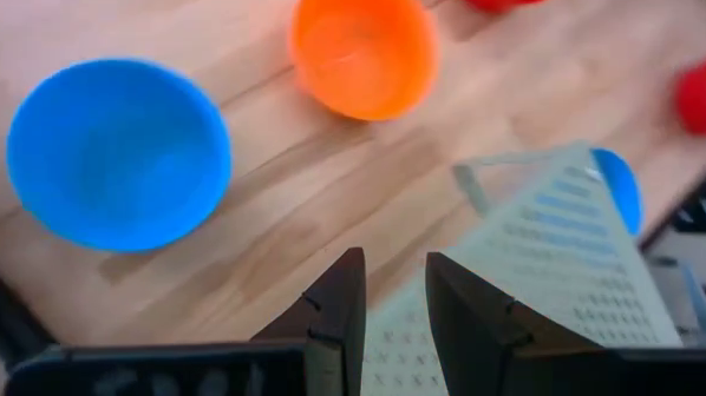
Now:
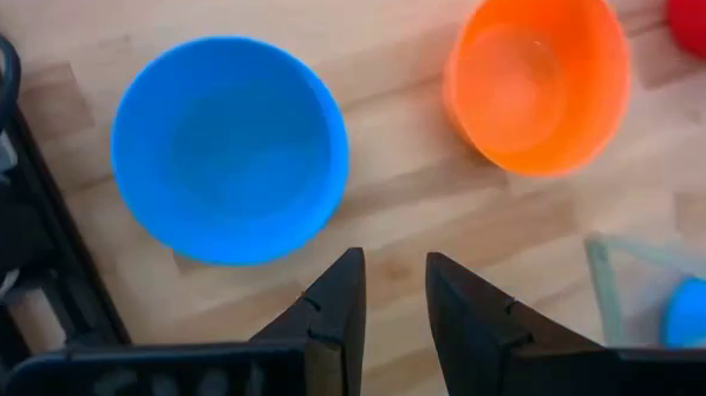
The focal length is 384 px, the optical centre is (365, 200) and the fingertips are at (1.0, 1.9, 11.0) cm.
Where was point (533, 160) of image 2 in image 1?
[384, 110]
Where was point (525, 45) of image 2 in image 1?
[350, 28]
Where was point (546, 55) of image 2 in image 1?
[369, 32]
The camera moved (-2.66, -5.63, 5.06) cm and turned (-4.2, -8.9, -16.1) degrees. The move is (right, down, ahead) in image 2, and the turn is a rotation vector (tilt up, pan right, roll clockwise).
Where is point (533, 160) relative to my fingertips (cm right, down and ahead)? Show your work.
Match in image 1: (384, 110)
Lens distortion: small
With the camera's turn undone = (384, 110) rotated by (4.2, 8.9, 16.1) degrees = (475, 95)
Disparity in y = 95 - 160 = -65 px
Pixels from centre = 95 - 200 = -105 px
Depth = (focal length × move down - pixels from centre × move ahead) / disparity = (384 × (-5.63) - (-105) × 5.06) / (-65) = (-2161.92 - (-531.3)) / (-65) = -1630.62 / (-65) = 25.1 cm
Right of the camera = (x - centre x) × depth / focal length = (533 - 365) × 25.1 / 384 = 11.0 cm
Down from the camera = (y - centre y) × depth / focal length = (160 - 200) × 25.1 / 384 = -2.6 cm
Offset = (right, down, depth) - fingertips = (11.0, -2.6, 25.1) - (1.0, 1.9, 11.0) = (10.0, -4.5, 14.1) cm
Is that point where the fingertips would close? no
